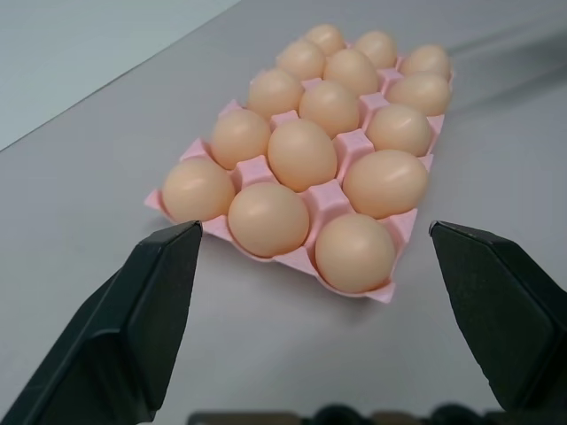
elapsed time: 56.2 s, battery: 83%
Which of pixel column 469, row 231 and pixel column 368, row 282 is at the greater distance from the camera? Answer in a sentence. Pixel column 368, row 282 sits farther back.
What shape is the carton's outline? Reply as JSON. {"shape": "rectangular"}
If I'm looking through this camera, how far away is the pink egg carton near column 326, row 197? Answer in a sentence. I'd estimate 18.3 centimetres.
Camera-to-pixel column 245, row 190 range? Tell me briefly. Close to 17.0 centimetres.
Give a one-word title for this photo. Eggs
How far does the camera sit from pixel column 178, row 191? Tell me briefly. Somewhere near 17.6 centimetres.
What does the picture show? A pink carton of pale brown eggs sits on a grey surface between two dark gripper fingers.
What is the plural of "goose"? Geese
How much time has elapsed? The elapsed time is 56.2 seconds.
